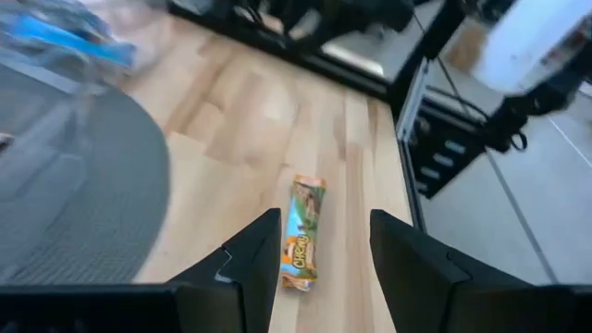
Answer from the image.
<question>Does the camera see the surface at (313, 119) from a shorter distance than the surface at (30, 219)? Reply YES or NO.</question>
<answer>NO</answer>
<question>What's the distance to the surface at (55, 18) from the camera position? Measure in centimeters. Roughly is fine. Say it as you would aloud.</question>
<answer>Thirty-six centimetres</answer>
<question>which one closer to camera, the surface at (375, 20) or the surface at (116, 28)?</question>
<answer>The surface at (375, 20)</answer>
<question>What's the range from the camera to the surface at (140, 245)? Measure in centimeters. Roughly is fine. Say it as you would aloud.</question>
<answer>Twenty-five centimetres</answer>
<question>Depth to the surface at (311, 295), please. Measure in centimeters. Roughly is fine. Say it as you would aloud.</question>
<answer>Twenty-seven centimetres</answer>
